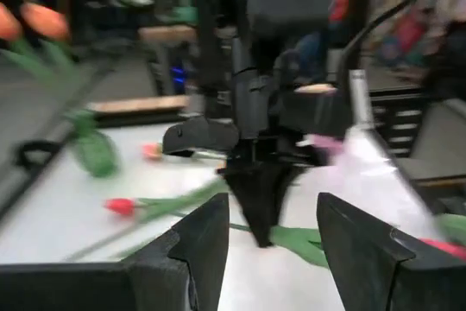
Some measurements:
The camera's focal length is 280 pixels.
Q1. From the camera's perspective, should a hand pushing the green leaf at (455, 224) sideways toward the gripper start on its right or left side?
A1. right

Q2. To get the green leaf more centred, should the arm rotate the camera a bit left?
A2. no

